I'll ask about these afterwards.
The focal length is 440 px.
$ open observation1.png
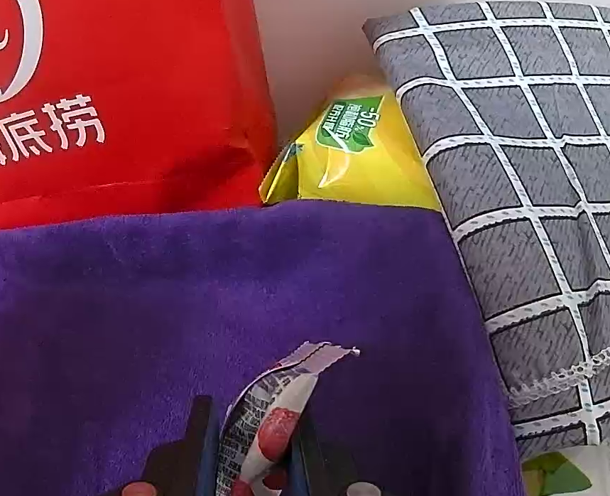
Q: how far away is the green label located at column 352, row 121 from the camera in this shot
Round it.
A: about 22 centimetres
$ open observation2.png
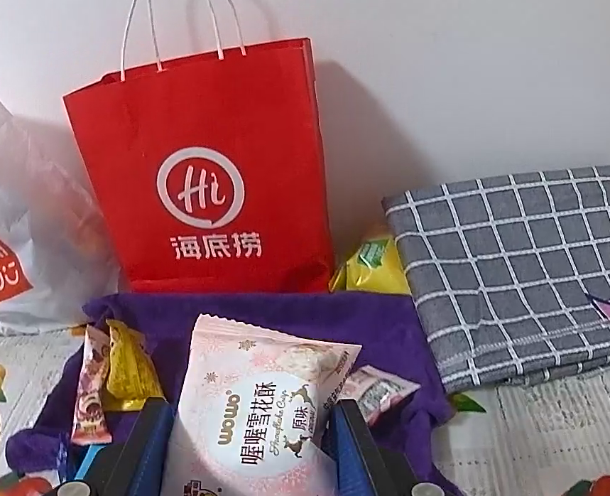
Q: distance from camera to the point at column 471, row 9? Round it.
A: about 41 centimetres
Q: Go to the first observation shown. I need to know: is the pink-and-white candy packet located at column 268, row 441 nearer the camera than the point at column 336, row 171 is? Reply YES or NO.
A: YES
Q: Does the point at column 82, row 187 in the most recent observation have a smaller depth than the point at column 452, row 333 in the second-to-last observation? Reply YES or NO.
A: NO
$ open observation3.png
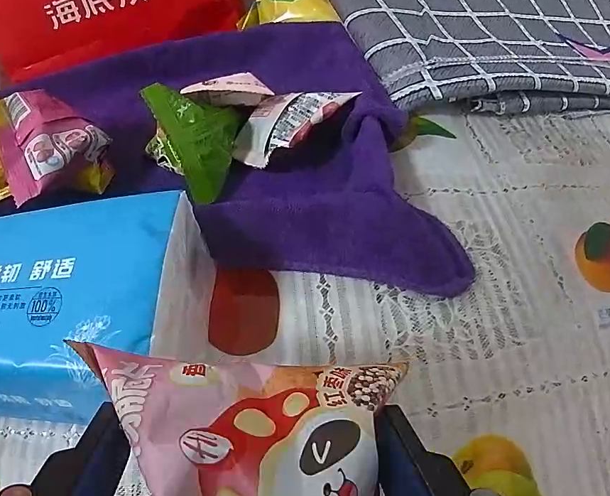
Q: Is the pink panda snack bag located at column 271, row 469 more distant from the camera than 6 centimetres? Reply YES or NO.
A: YES
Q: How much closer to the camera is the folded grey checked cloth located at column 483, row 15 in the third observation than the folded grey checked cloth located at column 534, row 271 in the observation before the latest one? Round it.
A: 11 centimetres
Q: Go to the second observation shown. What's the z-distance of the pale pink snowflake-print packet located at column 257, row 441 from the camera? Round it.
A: about 10 centimetres
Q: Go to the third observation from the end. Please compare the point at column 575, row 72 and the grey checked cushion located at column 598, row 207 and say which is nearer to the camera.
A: the grey checked cushion located at column 598, row 207
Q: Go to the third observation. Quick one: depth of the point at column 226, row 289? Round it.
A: about 21 centimetres
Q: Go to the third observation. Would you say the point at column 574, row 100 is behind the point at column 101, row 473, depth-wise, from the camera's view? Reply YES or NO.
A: YES
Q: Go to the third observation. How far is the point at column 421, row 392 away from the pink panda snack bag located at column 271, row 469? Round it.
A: about 10 centimetres
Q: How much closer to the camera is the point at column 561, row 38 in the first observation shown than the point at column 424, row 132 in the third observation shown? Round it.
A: 7 centimetres
